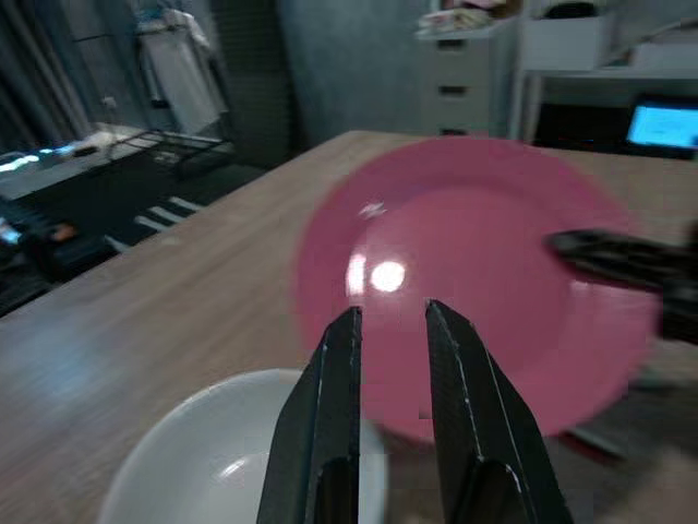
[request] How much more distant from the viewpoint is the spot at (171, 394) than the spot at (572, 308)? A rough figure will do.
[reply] 11 cm.
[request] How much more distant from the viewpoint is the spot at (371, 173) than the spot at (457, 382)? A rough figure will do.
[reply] 23 cm.
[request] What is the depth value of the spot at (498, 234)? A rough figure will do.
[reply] 29 cm.
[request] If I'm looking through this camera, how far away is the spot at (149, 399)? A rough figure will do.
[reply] 37 cm.
